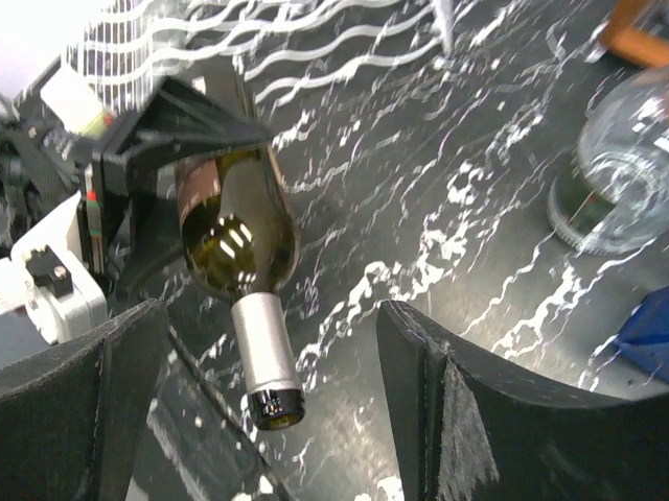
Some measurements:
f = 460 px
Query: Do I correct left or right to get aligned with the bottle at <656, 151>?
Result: Right
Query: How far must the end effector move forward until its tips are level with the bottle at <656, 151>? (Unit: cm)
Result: Around 13.3 centimeters
